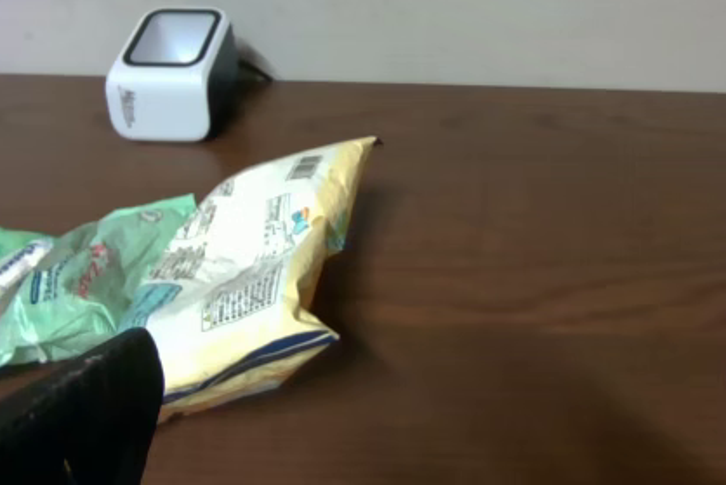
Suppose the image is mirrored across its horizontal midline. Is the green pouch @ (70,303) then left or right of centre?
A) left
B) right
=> A
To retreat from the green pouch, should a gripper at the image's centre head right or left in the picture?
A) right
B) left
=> A
